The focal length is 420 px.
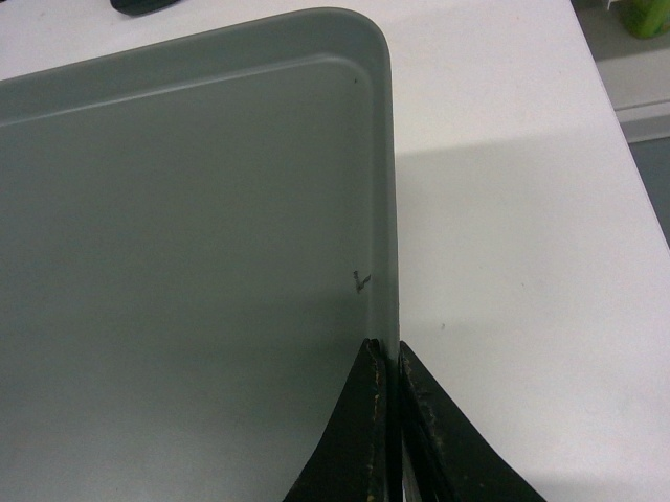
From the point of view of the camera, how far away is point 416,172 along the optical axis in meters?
0.286

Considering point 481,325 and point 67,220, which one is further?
point 481,325

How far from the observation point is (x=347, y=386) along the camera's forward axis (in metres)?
0.081

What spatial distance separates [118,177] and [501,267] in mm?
199

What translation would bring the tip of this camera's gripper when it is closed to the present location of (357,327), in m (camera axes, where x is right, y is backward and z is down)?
(-0.005, -0.011, -0.004)

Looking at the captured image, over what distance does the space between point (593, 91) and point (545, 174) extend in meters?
0.073

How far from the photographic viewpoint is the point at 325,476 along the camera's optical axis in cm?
6.2

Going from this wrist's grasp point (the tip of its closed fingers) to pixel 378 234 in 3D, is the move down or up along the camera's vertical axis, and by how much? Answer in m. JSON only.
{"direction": "up", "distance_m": 0.029}

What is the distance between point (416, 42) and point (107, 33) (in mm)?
369

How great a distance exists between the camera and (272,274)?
0.126 meters

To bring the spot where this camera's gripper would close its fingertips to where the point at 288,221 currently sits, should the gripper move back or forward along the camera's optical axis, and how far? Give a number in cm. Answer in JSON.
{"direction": "forward", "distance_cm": 3.3}

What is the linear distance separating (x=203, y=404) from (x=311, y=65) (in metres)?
0.128

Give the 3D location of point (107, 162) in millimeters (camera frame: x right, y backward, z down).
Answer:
(-95, -169, -39)

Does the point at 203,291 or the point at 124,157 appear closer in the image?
the point at 203,291

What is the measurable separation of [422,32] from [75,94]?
268 mm

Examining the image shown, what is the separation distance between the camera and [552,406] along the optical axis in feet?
0.672

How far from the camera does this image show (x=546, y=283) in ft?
0.757

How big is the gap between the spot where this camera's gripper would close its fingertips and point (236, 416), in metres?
0.041

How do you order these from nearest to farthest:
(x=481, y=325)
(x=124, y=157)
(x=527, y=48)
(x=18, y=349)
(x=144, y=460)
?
1. (x=144, y=460)
2. (x=18, y=349)
3. (x=124, y=157)
4. (x=481, y=325)
5. (x=527, y=48)

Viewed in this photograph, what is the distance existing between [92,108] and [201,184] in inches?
3.25

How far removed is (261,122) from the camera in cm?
15.7

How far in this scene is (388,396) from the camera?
9.1 centimetres

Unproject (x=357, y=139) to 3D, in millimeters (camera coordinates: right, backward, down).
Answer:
(6, -143, -40)

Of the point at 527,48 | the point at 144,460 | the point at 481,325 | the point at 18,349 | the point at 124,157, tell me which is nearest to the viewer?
the point at 144,460

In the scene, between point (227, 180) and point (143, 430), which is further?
point (227, 180)

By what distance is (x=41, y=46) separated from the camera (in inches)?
20.09

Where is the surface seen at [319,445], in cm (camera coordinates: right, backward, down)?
(-0.3, -6.8, 3.1)
